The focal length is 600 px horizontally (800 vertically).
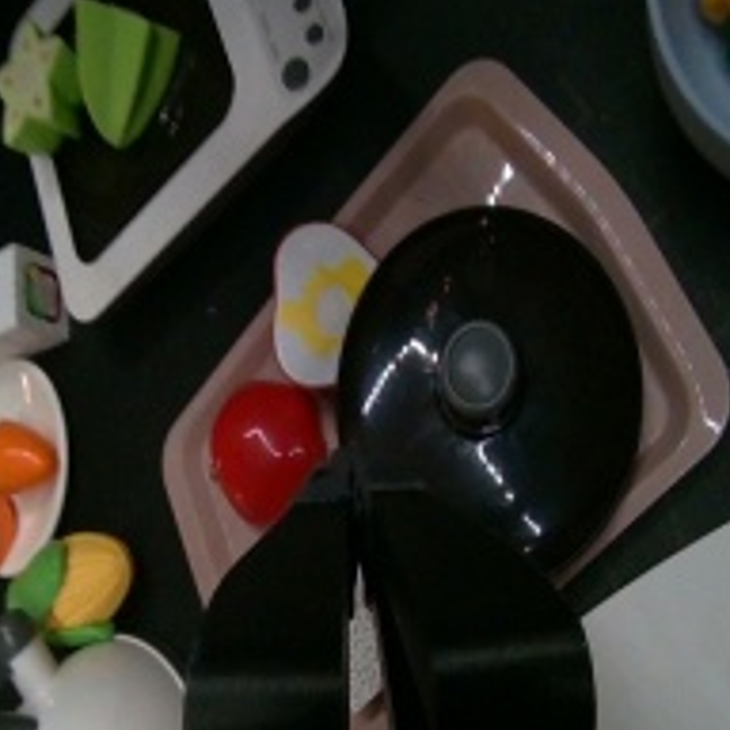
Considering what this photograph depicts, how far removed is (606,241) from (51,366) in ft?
1.058

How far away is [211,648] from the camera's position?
7.3 cm

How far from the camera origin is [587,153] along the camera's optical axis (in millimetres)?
247

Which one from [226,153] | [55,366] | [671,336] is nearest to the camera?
[671,336]

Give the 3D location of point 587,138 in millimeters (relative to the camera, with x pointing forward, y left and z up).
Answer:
(259, -93, 71)

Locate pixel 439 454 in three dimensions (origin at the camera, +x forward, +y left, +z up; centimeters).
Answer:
(22.8, -2.8, -2.6)

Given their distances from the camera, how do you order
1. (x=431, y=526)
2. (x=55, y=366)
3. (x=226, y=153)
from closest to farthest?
(x=431, y=526), (x=226, y=153), (x=55, y=366)

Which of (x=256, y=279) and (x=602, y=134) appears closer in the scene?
(x=602, y=134)

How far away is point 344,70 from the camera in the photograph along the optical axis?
0.312 meters

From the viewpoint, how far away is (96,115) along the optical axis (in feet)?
0.996

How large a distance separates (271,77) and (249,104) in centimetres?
1.4

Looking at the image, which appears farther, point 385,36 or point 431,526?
point 385,36

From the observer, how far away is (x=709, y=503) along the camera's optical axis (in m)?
0.224

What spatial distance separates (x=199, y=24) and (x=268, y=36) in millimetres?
41

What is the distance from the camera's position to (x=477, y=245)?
0.767 feet

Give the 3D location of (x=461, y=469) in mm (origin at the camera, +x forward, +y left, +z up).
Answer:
(224, -36, -29)

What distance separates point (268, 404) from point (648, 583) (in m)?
0.165

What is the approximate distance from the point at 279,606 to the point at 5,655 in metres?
0.250

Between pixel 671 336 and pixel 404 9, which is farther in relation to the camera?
pixel 404 9

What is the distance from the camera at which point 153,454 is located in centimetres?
32.8

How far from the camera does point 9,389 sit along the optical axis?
36.7 cm

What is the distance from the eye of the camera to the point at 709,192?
0.238 metres

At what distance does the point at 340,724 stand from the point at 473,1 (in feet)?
0.905
